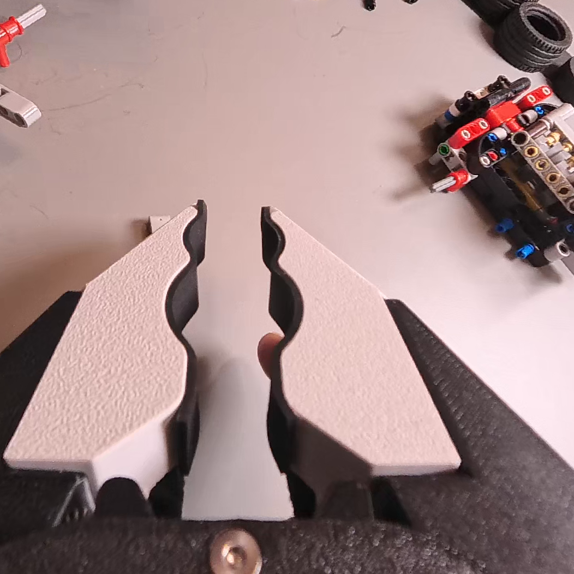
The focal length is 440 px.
The surface at [22, 479] sits 6 cm from the camera.
The surface at [336, 167] and the surface at [87, 289] sit about 16 cm from each other.
A straight line from the surface at [370, 335] to the surface at [154, 127] would be 15 cm long.
